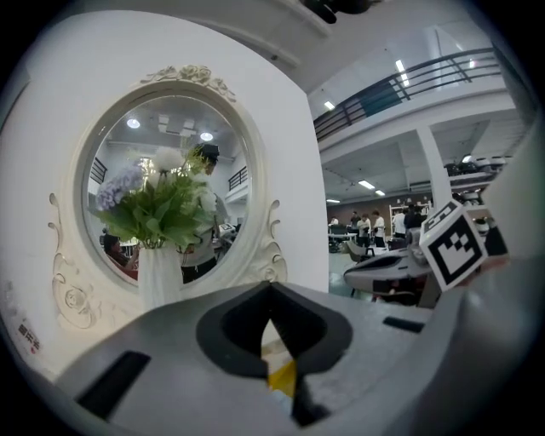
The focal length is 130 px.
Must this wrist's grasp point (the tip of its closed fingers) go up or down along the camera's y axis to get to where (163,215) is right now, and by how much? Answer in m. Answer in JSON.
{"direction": "up", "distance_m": 0.058}

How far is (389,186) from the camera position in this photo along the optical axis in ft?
13.42

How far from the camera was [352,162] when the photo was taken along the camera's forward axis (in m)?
2.61

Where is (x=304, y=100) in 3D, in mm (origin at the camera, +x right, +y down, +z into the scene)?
(230, -812, 682)

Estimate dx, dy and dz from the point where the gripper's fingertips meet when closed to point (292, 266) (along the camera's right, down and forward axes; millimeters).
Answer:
(69, 121, 326)

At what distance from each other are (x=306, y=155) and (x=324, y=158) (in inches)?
98.45

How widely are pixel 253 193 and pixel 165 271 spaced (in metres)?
0.28

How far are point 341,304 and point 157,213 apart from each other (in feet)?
0.77

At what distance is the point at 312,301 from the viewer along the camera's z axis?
0.226ft

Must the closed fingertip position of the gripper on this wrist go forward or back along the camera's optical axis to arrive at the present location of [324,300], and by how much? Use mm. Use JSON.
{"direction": "back", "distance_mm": 40}

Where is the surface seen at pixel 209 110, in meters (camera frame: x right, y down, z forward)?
(-0.199, -0.353, 0.322)

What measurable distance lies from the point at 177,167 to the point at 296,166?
454 mm

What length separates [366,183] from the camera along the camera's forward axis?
150.91 inches

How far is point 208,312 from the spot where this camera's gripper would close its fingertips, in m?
0.07

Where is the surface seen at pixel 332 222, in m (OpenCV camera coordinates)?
(2.658, 0.198, 5.227)

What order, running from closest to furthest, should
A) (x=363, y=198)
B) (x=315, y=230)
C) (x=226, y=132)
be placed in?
(x=226, y=132), (x=315, y=230), (x=363, y=198)

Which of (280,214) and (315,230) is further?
(315,230)

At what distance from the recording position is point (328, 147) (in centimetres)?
244.5

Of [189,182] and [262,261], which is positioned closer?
[189,182]

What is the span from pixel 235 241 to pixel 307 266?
327 millimetres

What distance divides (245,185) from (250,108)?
28.5 centimetres

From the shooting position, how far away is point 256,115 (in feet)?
1.26

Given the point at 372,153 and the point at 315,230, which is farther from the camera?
the point at 372,153

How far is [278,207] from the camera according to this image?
413 millimetres

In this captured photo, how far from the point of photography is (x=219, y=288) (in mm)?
270

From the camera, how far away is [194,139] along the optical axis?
30.3 cm

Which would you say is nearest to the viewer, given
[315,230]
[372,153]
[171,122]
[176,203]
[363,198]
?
[176,203]
